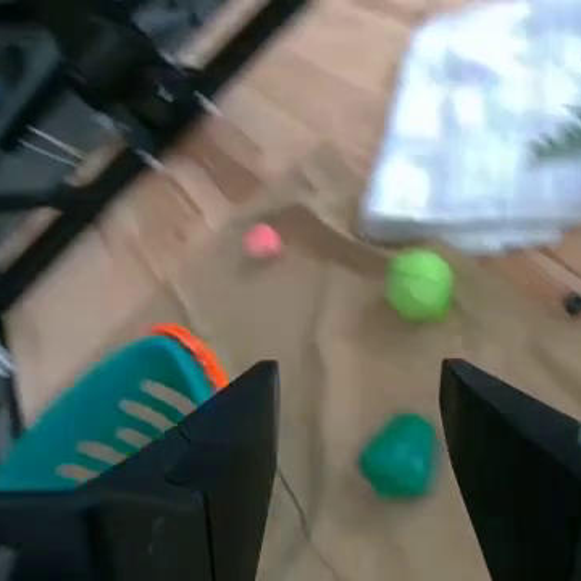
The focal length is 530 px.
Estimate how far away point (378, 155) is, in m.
0.48
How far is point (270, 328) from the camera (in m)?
0.48
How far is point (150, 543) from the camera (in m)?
0.04
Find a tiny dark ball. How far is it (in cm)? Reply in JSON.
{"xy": [576, 305], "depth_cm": 34.3}
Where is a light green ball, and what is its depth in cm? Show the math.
Location: (420, 280)
Endpoints: (419, 249), (419, 321)
Span in pixels = 321 - 249 = 72 px
Physical span ≈ 5.4 cm
Depth = focal length * physical span / span in pixels = 530 * 5.4 / 72 = 39.8 cm
